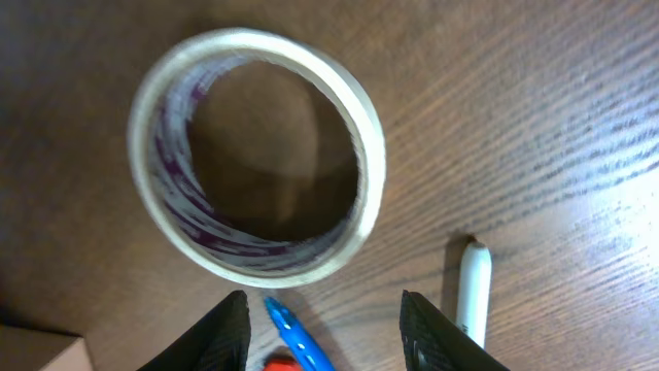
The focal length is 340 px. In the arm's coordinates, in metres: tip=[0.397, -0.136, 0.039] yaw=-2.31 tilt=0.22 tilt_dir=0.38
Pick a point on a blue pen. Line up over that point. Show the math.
Blue pen: pixel (286, 325)
Where the gripper would land: (340, 261)
Error right in the image ≈ -0.029 m
Error up in the image ≈ -0.050 m
Image right, in the arm's axes = (cos(yaw), sin(yaw)) = (cos(-2.31), sin(-2.31)) = (-0.674, -0.739)
Image up, in the arm's axes = (-sin(yaw), cos(yaw)) = (0.739, -0.674)
Move = error right · image right + error up · image up = -0.029 · (-0.674, -0.739) + (-0.050) · (0.739, -0.674) = (-0.017, 0.055) m
Goal = tip + move = (0.397, -0.136) + (-0.017, 0.055) = (0.380, -0.081) m
Distance to move = √((-0.017)² + 0.055²) = 0.058 m
Lined up to begin with (within 0.02 m)? 0.058 ≥ 0.02, so no
